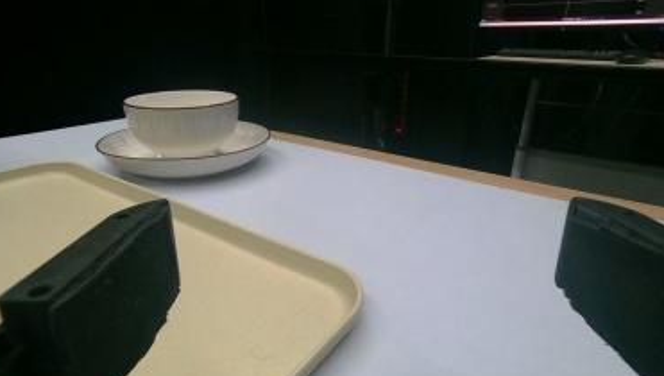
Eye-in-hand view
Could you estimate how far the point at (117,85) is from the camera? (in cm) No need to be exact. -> About 95 cm.
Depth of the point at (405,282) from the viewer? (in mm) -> About 234 mm.
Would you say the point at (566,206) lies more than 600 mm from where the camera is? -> No.
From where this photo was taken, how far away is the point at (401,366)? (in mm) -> About 174 mm.
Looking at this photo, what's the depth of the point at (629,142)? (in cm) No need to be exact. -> About 165 cm.
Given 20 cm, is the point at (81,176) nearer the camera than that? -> No.
